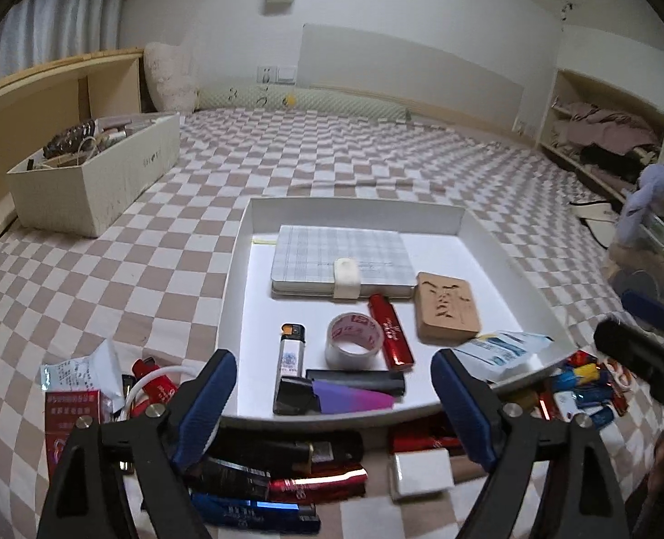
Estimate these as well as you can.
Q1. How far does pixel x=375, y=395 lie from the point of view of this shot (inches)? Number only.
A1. 7.2

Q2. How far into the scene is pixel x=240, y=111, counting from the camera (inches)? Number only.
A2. 34.9

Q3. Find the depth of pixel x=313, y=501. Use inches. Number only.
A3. 5.1

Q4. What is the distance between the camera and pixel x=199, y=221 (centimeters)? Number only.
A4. 36.4

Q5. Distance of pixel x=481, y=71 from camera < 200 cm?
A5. yes

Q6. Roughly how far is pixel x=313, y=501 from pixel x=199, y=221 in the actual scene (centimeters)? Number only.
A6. 36.4

